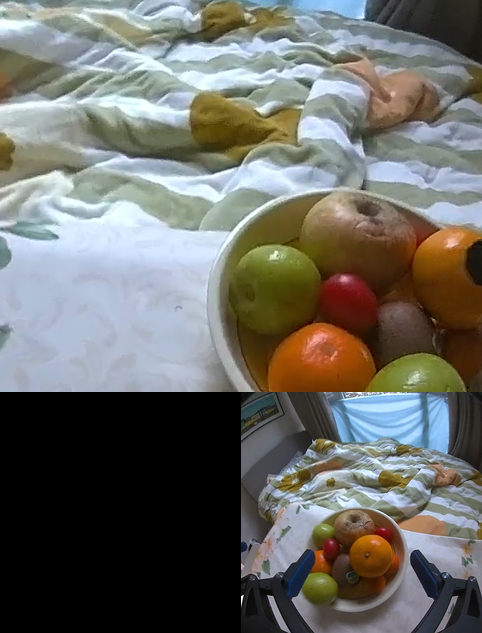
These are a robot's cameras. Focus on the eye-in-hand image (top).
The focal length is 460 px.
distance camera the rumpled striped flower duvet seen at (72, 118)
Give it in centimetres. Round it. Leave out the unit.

66

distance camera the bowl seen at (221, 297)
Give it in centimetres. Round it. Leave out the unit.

25

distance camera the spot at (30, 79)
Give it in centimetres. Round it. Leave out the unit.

76

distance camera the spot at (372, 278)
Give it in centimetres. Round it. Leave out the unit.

25

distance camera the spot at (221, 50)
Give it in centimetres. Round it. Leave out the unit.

96

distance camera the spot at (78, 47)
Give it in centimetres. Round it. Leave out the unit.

80

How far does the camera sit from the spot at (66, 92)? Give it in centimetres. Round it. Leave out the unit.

76

